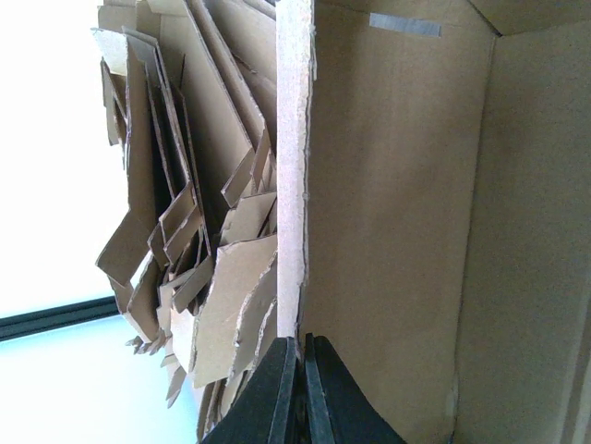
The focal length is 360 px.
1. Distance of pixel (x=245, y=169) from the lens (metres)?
It's 0.253 m away.
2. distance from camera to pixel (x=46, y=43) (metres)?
I'd say 0.404 m.
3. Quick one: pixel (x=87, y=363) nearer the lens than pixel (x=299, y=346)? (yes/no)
No.
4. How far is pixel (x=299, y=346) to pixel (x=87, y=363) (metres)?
Approximately 0.694 m.
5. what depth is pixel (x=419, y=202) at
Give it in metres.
Looks like 0.142 m.
